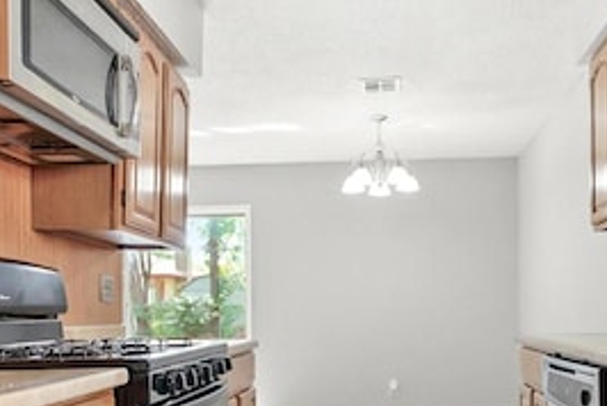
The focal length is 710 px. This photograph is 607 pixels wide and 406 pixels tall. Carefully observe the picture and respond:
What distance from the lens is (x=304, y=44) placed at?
384cm

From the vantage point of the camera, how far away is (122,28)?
2.29 metres

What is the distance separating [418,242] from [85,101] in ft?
15.5

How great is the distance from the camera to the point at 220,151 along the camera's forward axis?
6225 millimetres

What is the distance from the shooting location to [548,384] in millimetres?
2356

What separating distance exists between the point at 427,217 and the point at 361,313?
3.49ft

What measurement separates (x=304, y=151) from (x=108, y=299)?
129 inches

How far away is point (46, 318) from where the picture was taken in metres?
2.39

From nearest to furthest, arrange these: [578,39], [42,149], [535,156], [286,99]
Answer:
[42,149] → [578,39] → [286,99] → [535,156]

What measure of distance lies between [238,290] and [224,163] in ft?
3.85

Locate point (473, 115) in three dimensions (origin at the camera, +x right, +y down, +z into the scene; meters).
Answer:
(1.22, -0.60, 5.08)

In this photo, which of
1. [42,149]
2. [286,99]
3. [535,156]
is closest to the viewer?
[42,149]

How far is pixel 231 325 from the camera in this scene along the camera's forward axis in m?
6.53

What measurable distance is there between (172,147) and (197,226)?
11.9ft

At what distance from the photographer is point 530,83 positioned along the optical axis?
14.4 feet

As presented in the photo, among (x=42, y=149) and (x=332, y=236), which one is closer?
(x=42, y=149)

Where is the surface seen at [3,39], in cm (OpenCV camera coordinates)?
(-64, -34, 165)

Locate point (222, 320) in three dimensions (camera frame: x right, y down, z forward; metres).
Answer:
(-0.73, 1.10, 6.54)

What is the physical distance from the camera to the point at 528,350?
9.35 ft

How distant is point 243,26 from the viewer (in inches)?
143

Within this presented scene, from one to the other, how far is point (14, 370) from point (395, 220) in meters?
5.11

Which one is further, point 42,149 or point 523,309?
point 523,309

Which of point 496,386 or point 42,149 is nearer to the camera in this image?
point 42,149
